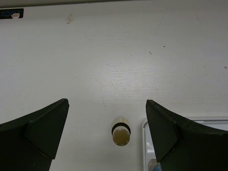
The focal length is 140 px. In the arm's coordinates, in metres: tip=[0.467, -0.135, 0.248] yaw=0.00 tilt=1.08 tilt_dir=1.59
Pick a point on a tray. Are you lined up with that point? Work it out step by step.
Tray: at (144, 149)
Going straight down, the gripper lands at: (112, 109)
Offset right in the picture ~ 0.077 m
Offset up in the picture ~ -0.092 m
Picture right, in the arm's axes = (cos(yaw), sin(yaw)) = (cos(0.00), sin(0.00)) = (1.000, 0.000)
Picture up, in the arm's axes = (-sin(yaw), cos(yaw)) = (0.000, 1.000)
Move = offset right * picture right + offset up * picture up = 0.077 * (1.000, 0.000) + (-0.092) * (0.000, 1.000) = (0.077, -0.092) m
Target = tip + move = (0.467, -0.135) + (0.077, -0.092) = (0.544, -0.227) m
Length of the move = sqrt(0.077**2 + (-0.092)**2) = 0.120 m
Lined up (within 0.02 m)? 0.120 >= 0.02, so no
